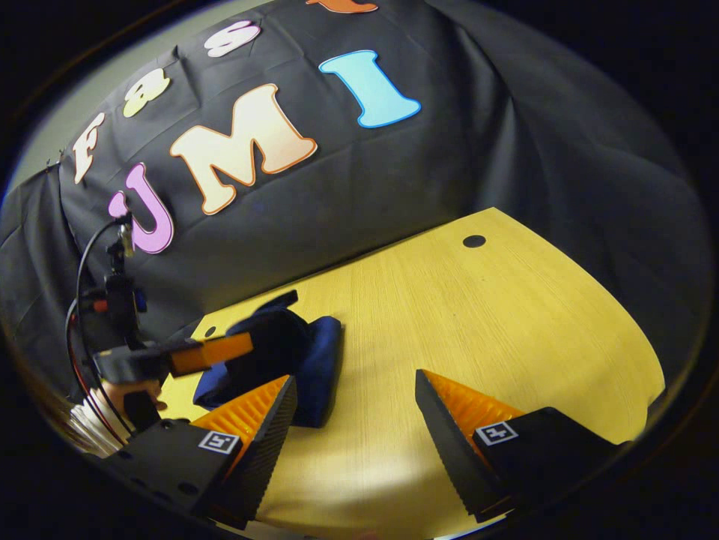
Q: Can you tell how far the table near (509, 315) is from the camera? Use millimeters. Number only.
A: 323
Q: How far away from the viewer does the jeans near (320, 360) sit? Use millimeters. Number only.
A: 386
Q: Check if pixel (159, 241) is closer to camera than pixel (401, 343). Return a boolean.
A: False
